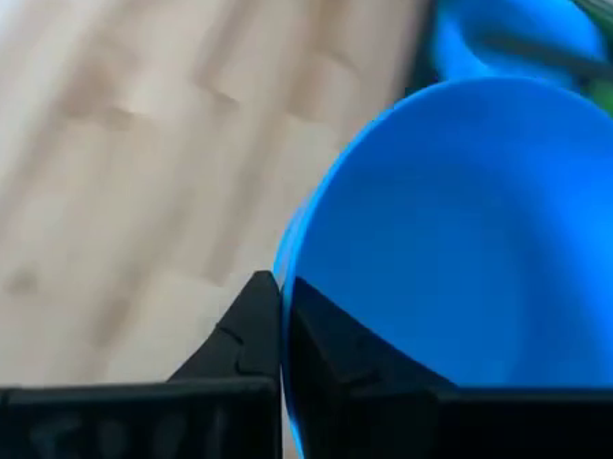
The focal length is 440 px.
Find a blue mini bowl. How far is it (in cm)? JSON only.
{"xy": [494, 0], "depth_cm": 38.7}
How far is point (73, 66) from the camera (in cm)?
37.4
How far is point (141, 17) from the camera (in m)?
0.402
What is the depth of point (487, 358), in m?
0.149
